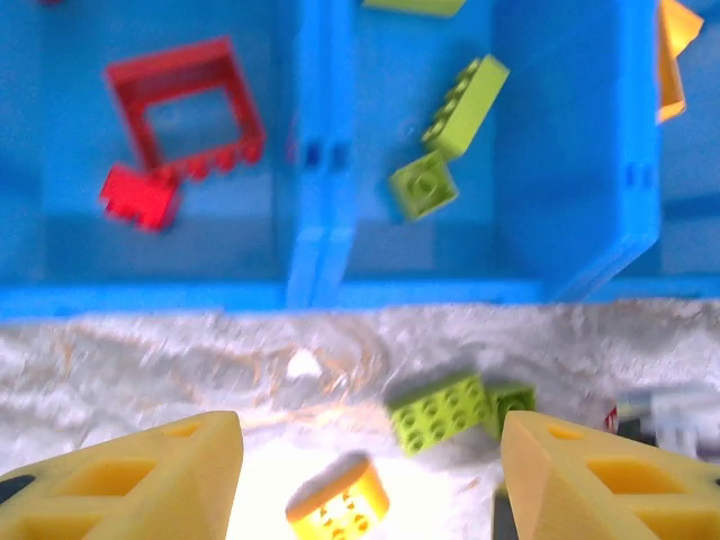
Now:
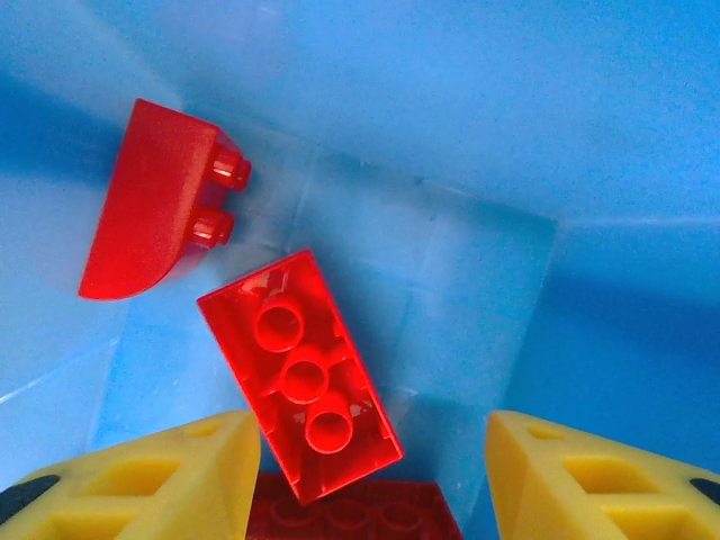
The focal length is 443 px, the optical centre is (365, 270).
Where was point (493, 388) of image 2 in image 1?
[264, 34]
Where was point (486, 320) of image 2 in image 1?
out of view
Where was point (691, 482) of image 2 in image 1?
on the gripper
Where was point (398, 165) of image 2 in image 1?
out of view
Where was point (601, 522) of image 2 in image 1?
on the gripper
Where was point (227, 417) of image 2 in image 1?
on the gripper
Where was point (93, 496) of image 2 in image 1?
on the gripper
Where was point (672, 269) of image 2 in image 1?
out of view
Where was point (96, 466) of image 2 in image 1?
on the gripper
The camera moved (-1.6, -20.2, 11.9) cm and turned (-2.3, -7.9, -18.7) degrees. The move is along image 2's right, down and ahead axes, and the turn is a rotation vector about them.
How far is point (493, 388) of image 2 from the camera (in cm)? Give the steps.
Same point in image 1: (264, 34)
Lens distortion: small
Corrected for the turn = (264, 34) rotated by (2.3, 7.9, 18.7) degrees = (408, 3)
Shift in y = 3 - 388 = -385 px
Pixels from centre = 3 - 270 = -267 px
Depth = (focal length * move down - pixels from centre * move ahead) / shift = (443 * (-20.2) - (-267) * 11.9) / (-385) = (-8948.6 - (-3177.3)) / (-385) = -5771.3 / (-385) = 15.0 cm
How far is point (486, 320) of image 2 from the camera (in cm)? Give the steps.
Same point in image 1: out of view, so can't triangulate
Depth by eye ≈ 14.4 cm
